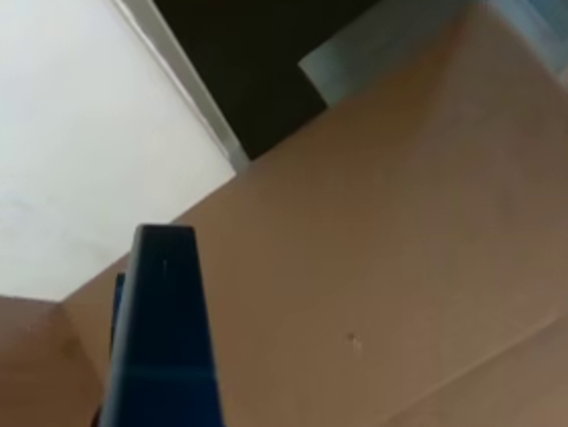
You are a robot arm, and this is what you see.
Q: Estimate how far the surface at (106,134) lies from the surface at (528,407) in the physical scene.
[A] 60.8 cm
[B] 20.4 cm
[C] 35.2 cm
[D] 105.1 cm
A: [A] 60.8 cm
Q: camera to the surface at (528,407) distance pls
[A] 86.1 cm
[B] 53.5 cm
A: [A] 86.1 cm
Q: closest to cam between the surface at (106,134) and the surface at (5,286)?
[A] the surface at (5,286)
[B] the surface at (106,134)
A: [B] the surface at (106,134)
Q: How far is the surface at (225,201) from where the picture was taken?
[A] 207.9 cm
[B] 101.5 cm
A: [B] 101.5 cm
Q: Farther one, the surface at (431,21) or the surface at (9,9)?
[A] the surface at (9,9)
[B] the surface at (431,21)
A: [B] the surface at (431,21)
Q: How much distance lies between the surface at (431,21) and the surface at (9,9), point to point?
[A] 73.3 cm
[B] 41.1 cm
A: [A] 73.3 cm
